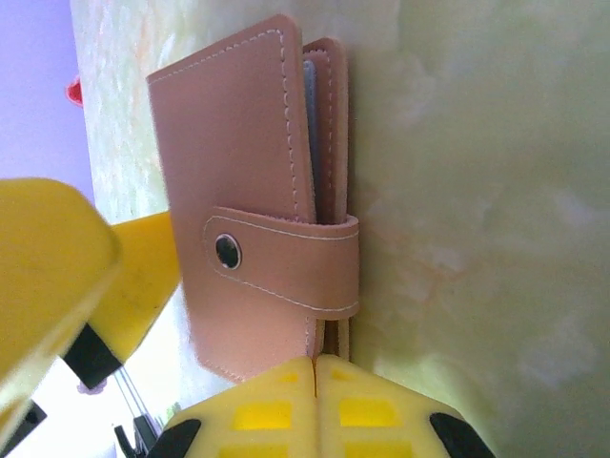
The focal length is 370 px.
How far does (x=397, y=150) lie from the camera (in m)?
0.08

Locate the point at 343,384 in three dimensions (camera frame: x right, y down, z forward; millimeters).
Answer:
(7, 32, 76)

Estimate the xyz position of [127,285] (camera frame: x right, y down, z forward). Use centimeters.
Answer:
(-6.8, 2.1, 13.9)

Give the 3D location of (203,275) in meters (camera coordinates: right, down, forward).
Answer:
(-0.034, 0.015, 0.121)

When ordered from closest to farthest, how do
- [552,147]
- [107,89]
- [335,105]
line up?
[552,147], [335,105], [107,89]

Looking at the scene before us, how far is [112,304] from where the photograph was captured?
136 mm

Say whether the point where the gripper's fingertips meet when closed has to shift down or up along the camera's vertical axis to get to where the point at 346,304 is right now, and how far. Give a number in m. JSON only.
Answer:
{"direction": "up", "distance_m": 0.020}

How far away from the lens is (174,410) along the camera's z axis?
10.43 inches

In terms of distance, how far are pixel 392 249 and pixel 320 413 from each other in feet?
0.12

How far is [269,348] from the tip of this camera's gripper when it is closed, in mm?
16

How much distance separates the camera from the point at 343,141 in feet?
0.28

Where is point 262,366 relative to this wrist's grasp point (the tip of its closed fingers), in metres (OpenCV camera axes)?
(-0.015, 0.004, 0.016)

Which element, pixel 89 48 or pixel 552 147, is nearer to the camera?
pixel 552 147

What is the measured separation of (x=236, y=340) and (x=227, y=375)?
0.02m

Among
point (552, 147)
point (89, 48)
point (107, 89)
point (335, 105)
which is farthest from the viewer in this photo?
point (89, 48)

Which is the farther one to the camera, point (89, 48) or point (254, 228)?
point (89, 48)

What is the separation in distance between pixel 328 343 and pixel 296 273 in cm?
2.3

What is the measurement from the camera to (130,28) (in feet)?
0.75

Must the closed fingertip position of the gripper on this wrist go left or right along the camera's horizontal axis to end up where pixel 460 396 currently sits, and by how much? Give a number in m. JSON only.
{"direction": "right", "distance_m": 0.030}

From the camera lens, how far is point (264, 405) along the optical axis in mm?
71

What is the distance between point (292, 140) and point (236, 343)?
2.67 inches

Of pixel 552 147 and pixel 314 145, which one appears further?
pixel 314 145

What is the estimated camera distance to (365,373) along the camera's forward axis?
0.262ft

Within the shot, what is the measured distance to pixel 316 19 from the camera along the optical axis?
0.311ft

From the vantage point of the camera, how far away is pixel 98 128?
0.35 meters

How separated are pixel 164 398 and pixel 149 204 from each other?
154mm
